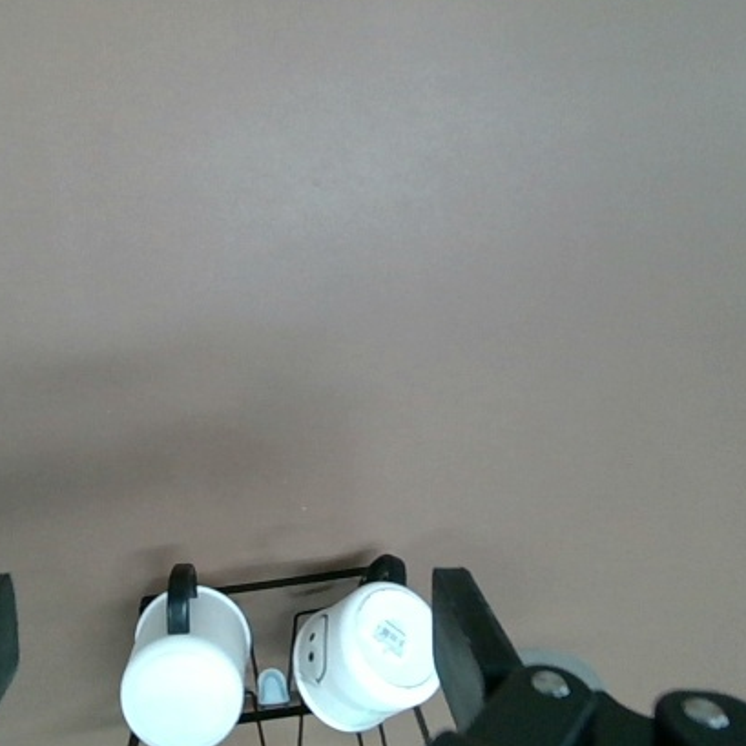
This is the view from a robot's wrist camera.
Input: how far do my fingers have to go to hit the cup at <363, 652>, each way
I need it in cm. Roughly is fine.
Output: right by 8, down by 20 and forward by 30
